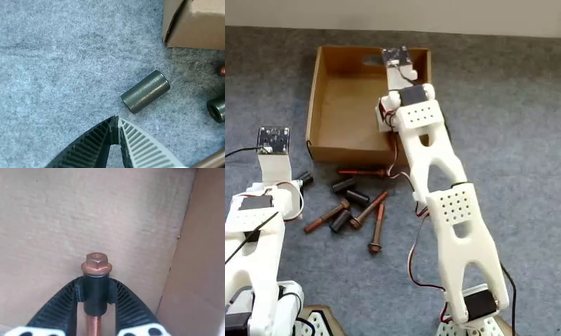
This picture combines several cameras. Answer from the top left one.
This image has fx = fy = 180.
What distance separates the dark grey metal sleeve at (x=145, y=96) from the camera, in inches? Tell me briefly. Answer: Roughly 4.9 inches from the viewpoint.
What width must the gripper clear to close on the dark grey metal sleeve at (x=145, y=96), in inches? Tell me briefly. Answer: Close to 0.7 inches.
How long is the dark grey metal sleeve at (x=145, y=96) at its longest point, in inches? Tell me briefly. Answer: About 1.3 inches.
